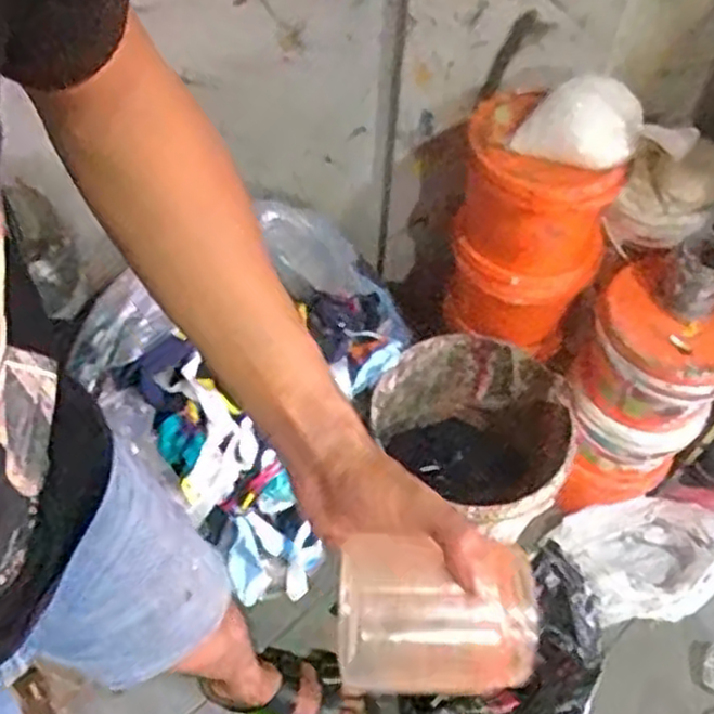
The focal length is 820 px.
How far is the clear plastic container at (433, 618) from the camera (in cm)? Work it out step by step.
Edges: (338, 614), (537, 615)
True size ≈ 11.6 cm
Apparent size = √((537 - 338)² + (615 - 614)²) = 199 px
Distance = focal length · true size / apparent size = 820 · 11.6 / 199 = 47.8 cm
